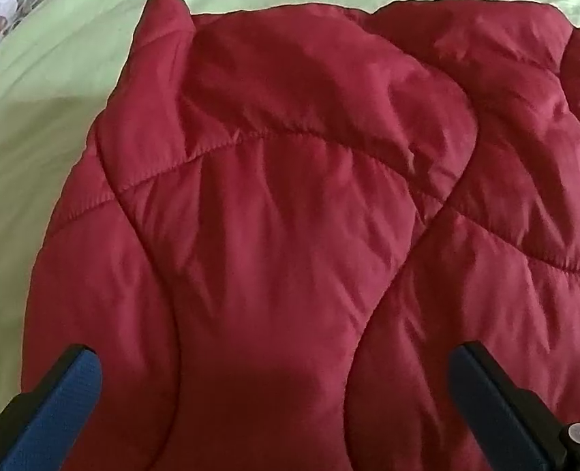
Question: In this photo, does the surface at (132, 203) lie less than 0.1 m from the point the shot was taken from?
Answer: nope

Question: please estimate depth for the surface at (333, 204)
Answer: 0.180 m

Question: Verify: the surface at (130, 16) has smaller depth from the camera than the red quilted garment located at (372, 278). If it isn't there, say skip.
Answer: nope

